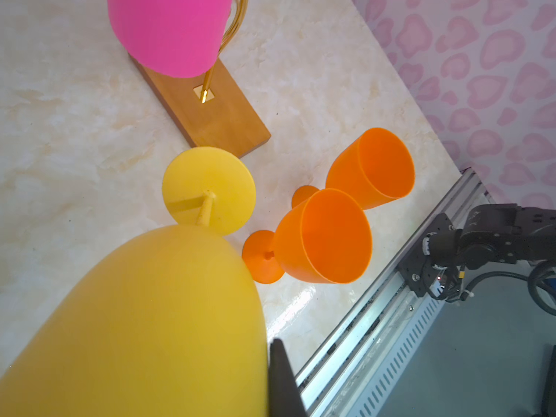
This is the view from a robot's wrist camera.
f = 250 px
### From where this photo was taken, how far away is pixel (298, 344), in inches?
Approximately 14.1 inches.

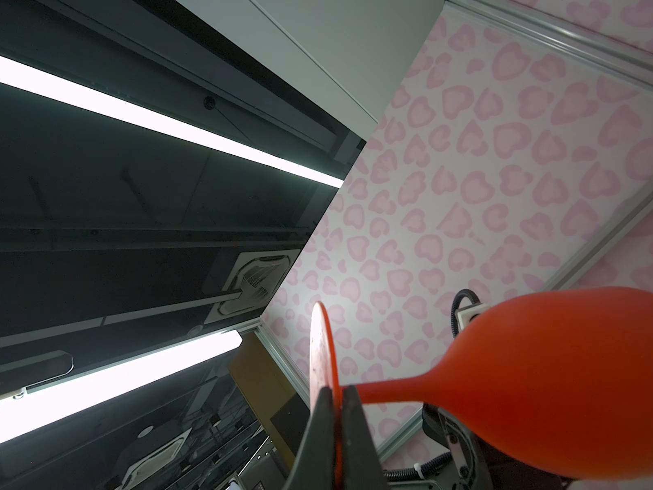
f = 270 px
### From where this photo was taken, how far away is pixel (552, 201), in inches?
Approximately 21.8 inches.

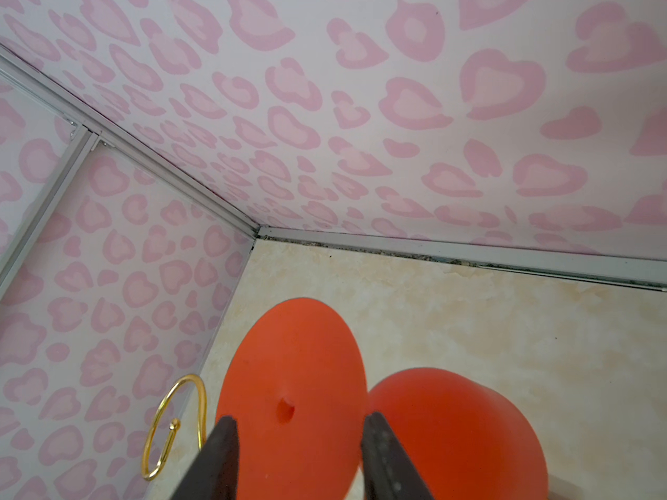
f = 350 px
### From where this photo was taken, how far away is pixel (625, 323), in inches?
Approximately 14.4 inches.

